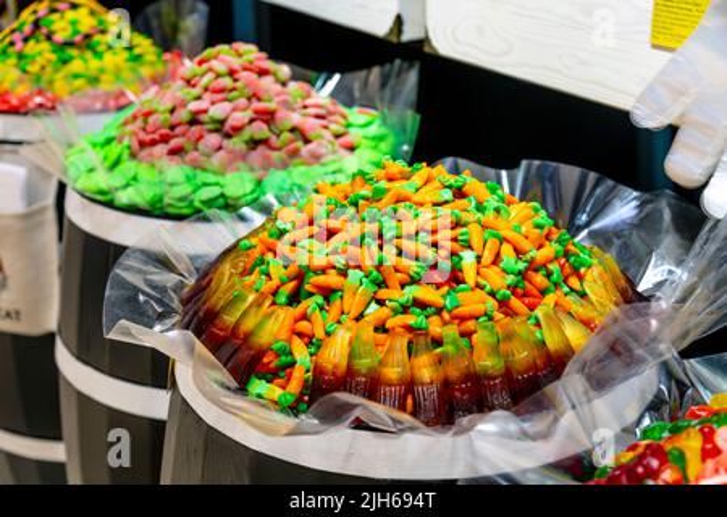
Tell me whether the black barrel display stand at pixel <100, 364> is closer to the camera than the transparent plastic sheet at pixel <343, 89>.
Yes

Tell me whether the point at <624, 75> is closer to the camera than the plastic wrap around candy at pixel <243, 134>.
Yes

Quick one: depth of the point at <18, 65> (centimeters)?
Roughly 246.4 cm from the viewpoint.

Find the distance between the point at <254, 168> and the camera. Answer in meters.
Roughly 1.949 m.

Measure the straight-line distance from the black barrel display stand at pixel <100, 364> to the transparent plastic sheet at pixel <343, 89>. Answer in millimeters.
Straight line: 600 mm.

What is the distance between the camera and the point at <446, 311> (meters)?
It's roughly 1.480 m from the lens.

